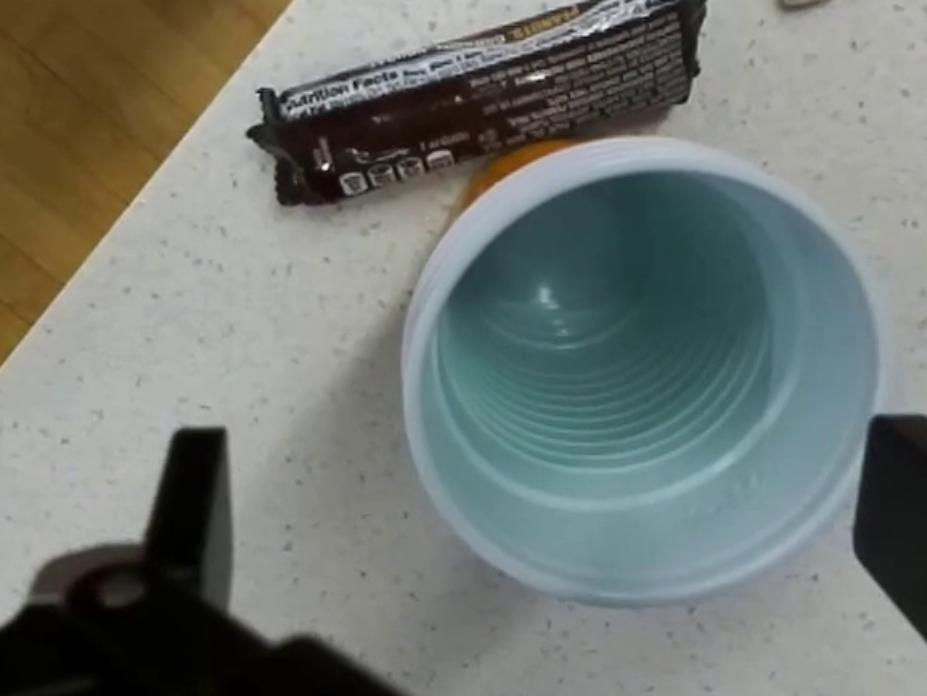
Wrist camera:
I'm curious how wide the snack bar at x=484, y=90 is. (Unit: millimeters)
33 mm

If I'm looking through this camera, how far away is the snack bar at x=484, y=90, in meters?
0.319 m

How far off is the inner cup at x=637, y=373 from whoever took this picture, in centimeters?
32.4 cm

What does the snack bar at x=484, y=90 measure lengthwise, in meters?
0.122 m

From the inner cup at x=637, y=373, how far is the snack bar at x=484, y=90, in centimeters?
8.8 cm

